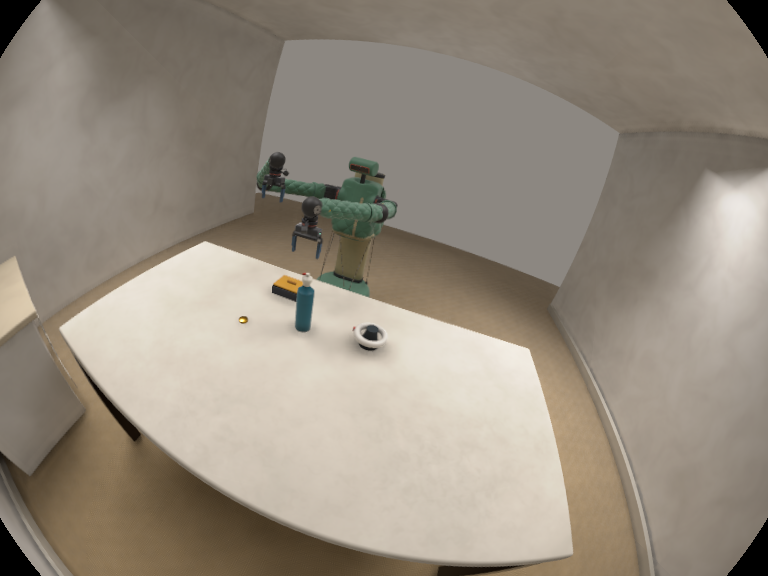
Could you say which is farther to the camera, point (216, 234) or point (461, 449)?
point (216, 234)

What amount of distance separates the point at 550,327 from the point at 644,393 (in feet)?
5.86

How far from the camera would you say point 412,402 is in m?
0.79

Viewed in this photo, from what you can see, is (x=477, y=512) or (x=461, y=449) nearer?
(x=477, y=512)

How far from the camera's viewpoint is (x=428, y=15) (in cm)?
164.1

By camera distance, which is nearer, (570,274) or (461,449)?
(461,449)

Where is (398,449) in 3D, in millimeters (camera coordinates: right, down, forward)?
(39, 433, 635)

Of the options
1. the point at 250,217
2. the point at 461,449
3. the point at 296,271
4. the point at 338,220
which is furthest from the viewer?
the point at 250,217

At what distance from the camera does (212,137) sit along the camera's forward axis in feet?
8.43

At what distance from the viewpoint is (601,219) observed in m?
2.80

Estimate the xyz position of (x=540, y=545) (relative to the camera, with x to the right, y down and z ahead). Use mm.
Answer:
(413, 679, 388)

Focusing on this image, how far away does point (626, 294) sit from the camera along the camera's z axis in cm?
208.6

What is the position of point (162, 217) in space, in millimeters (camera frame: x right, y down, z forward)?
(-2557, -814, 2304)

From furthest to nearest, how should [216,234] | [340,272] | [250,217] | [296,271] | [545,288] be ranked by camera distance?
[545,288] → [250,217] → [216,234] → [296,271] → [340,272]

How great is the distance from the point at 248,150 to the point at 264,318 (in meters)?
3.65

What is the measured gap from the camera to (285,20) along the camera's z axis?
2.01 meters

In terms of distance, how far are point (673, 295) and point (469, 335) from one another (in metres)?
2.19

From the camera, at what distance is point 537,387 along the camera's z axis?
96.1 cm

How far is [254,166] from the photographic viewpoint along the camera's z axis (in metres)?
3.69

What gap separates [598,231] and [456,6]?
10.573 ft

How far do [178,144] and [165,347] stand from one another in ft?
9.20

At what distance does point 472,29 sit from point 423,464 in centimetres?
330.5

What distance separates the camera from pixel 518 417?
80.4 centimetres
